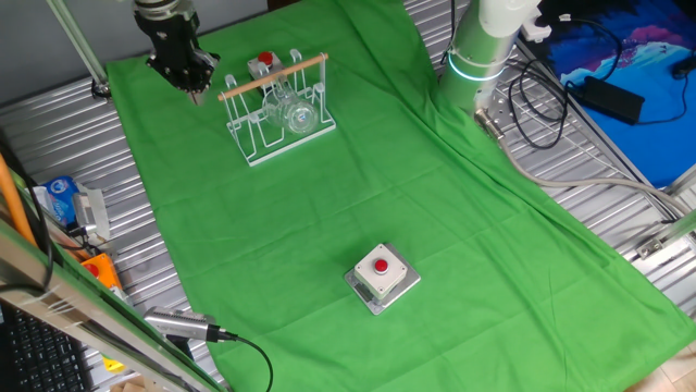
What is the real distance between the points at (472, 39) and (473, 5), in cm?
6.9
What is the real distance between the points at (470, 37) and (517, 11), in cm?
10.7
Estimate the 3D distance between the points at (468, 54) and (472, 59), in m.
0.01
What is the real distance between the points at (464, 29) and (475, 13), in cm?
5.5
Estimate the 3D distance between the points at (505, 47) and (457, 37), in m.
0.10
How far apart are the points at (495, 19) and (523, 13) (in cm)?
5.3
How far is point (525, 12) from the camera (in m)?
0.92
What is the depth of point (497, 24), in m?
0.94
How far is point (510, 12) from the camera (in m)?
0.91
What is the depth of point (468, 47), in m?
1.02
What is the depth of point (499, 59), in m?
1.03
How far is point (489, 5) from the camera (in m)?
0.90
